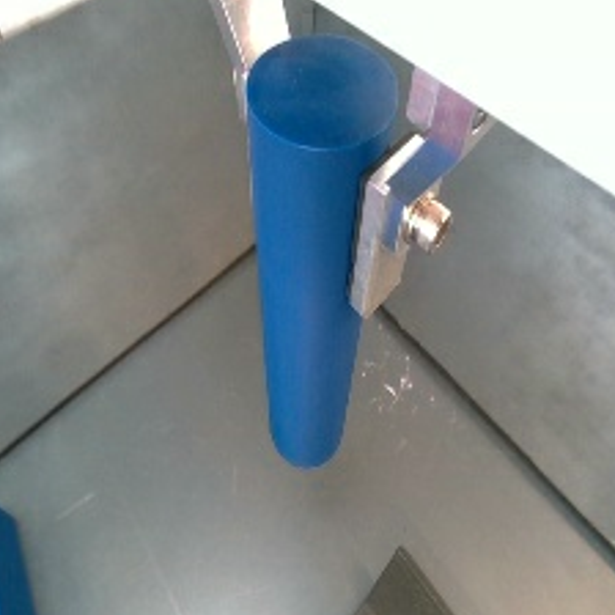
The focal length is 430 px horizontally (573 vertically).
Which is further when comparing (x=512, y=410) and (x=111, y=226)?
(x=111, y=226)

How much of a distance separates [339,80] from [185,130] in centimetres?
30.7

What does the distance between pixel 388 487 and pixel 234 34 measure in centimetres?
27.6

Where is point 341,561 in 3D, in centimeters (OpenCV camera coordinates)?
(2.5, 13.8, 30.6)

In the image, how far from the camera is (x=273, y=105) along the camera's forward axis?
0.118m

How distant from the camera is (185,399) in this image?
367 millimetres

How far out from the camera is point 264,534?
12.43 inches

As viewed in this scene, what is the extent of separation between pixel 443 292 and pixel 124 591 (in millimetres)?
303

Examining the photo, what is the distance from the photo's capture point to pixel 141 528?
0.316m

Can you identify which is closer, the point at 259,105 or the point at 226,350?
the point at 259,105

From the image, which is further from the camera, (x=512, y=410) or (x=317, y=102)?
(x=512, y=410)

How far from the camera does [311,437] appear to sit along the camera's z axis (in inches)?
8.03

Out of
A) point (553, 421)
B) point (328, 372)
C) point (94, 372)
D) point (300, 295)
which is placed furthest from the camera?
point (94, 372)

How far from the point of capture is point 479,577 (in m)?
0.301

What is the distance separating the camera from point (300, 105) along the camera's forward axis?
0.119 metres

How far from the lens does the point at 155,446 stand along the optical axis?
1.140 ft

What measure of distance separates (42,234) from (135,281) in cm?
7.8

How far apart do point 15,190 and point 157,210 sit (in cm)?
11.1

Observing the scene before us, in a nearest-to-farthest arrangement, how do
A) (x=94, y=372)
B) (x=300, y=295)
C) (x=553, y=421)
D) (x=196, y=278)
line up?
(x=300, y=295), (x=553, y=421), (x=94, y=372), (x=196, y=278)

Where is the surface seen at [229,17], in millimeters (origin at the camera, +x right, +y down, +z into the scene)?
(-23, -64, 126)

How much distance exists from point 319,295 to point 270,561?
0.717 feet

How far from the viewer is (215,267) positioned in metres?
0.419

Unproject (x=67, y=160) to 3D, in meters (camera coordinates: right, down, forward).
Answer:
(-0.199, -0.092, 0.351)
